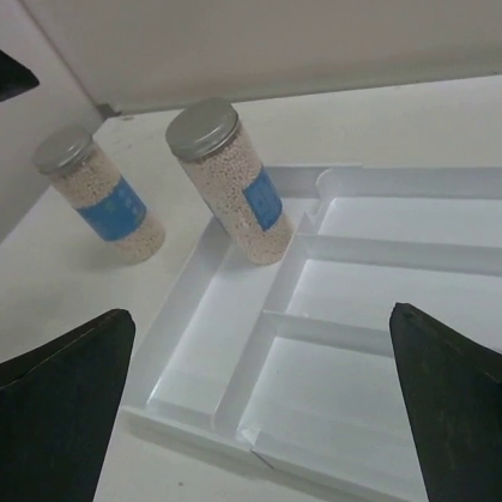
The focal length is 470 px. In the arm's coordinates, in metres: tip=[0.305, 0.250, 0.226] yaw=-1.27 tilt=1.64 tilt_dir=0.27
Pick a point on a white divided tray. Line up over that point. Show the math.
White divided tray: pixel (262, 366)
Going straight down, the gripper lands at: (386, 498)
Offset right in the image: about -0.082 m
Offset up in the image: about 0.112 m
Image right, in the arm's axes = (cos(yaw), sin(yaw)) = (cos(-1.27), sin(-1.27)) = (0.296, -0.955)
Image up, in the arm's axes = (-sin(yaw), cos(yaw)) = (0.955, 0.296)
Move = offset right * image right + offset up * image up = -0.082 * (0.296, -0.955) + 0.112 * (0.955, 0.296) = (0.083, 0.111) m
Goal = tip + move = (0.305, 0.250) + (0.083, 0.111) = (0.388, 0.361) m
Length of the move = sqrt(0.083^2 + 0.111^2) = 0.139 m
Lined up before moving (within 0.02 m)? 0.139 >= 0.02, so no
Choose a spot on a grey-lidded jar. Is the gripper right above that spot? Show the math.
Grey-lidded jar: pixel (206, 137)
Going straight down, the gripper lands at: (386, 498)
Offset right in the image: about -0.065 m
Offset up in the image: about 0.215 m
Image right, in the arm's axes = (cos(yaw), sin(yaw)) = (cos(-1.27), sin(-1.27)) = (0.296, -0.955)
Image up, in the arm's axes = (-sin(yaw), cos(yaw)) = (0.955, 0.296)
Move = offset right * image right + offset up * image up = -0.065 * (0.296, -0.955) + 0.215 * (0.955, 0.296) = (0.186, 0.126) m
Goal = tip + move = (0.305, 0.250) + (0.186, 0.126) = (0.491, 0.376) m
Length of the move = sqrt(0.186^2 + 0.126^2) = 0.225 m
Lined up (within 0.02 m)? 0.225 >= 0.02, so no
